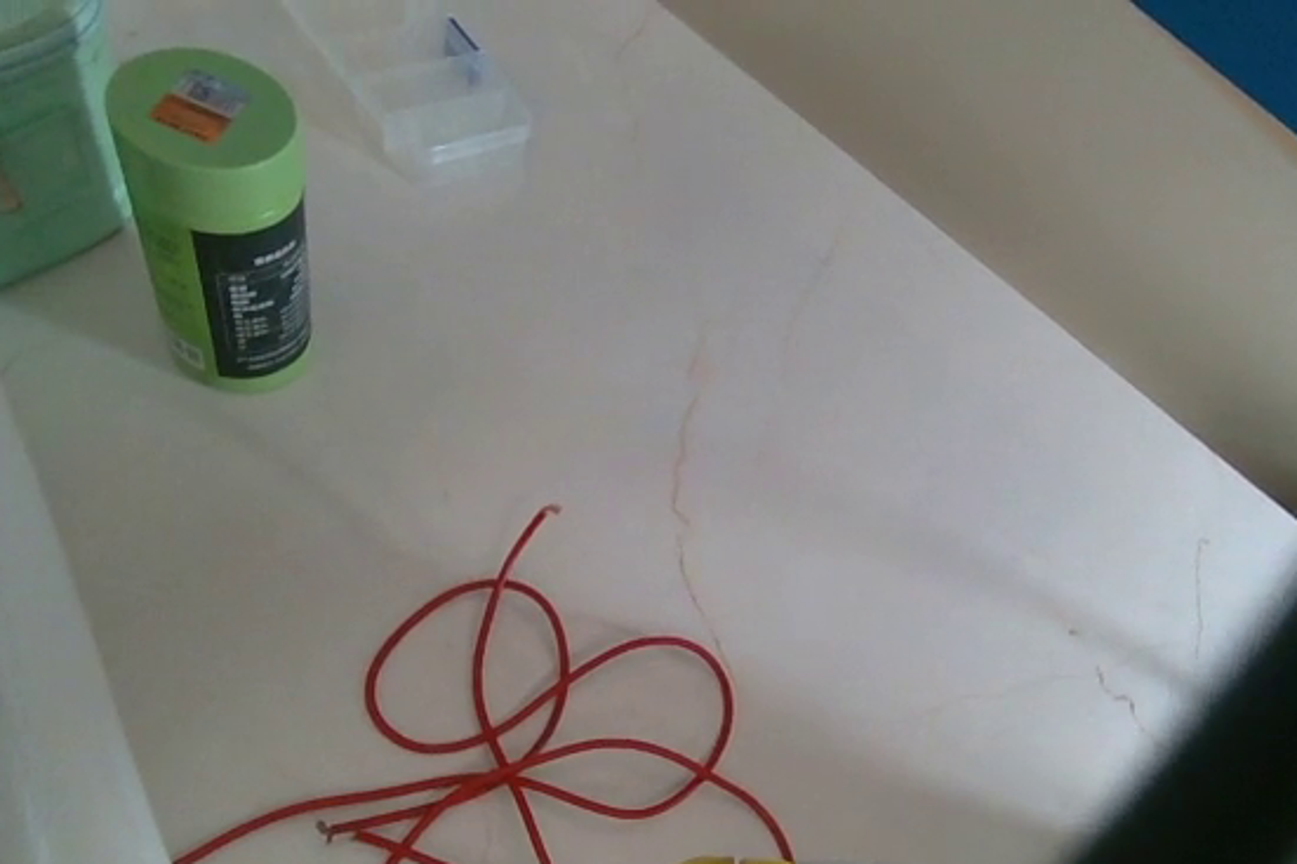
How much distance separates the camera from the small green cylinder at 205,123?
26 centimetres.
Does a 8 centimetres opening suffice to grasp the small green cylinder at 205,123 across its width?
Yes.
